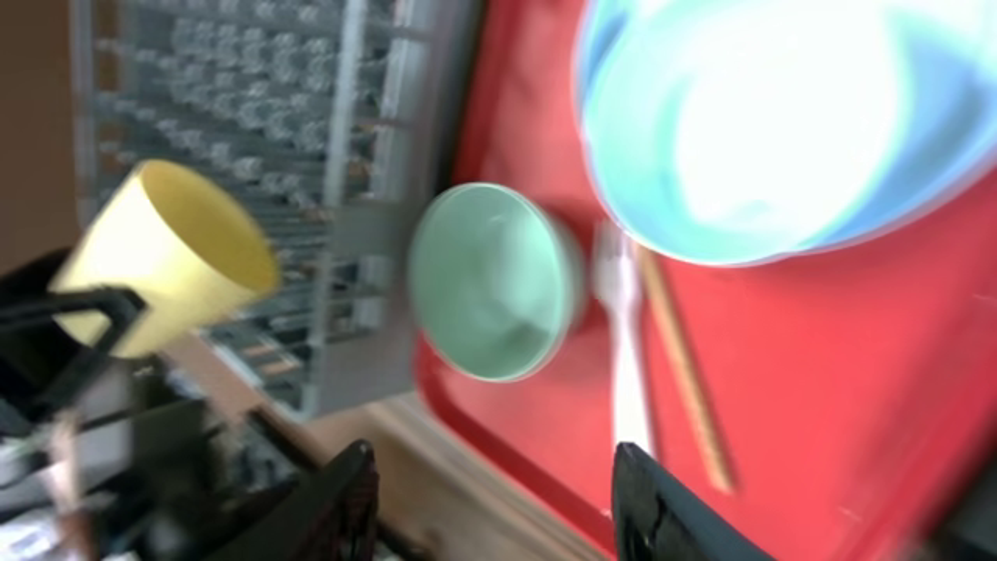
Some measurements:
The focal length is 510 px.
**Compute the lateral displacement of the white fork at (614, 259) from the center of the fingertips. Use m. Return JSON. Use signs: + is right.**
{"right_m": 0.069}

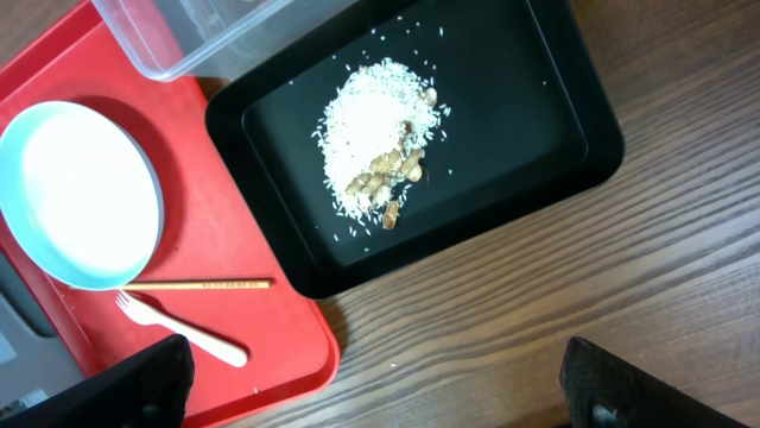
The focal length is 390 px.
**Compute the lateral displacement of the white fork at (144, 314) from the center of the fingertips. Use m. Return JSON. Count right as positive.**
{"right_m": -0.248}

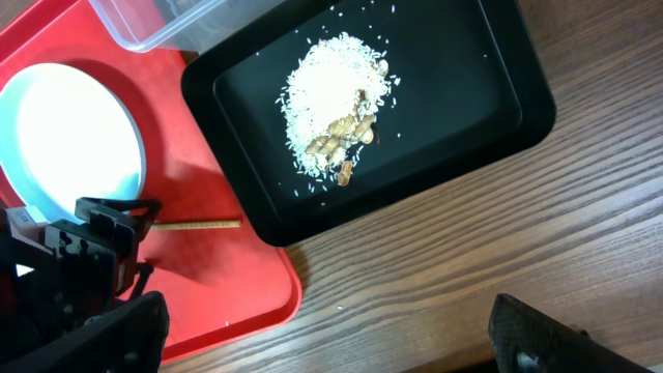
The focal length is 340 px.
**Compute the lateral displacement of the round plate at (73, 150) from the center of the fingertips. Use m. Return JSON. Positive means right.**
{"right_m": -0.290}

